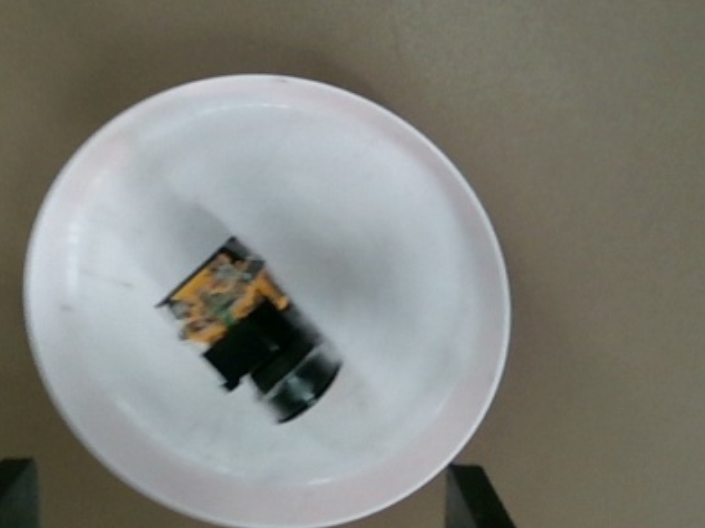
Query: How far away from the viewer does the pale pink plate at (434, 225) sit, in millimetres? Digits only.
Result: 259
Query: Measure the width of the orange switch at (249, 327) from the image. [millimetres] Digits only.
Result: 37
Query: How long does the orange switch at (249, 327) measure from end to end, in millimetres? Digits only.
Result: 65
Query: How much is the distance from the pale pink plate at (434, 225) to the orange switch at (249, 327), in millimetres? Digits only.
Result: 78
Query: How far is the orange switch at (249, 327) from where the picture was taken, in millimetres? Digits only.
Result: 249
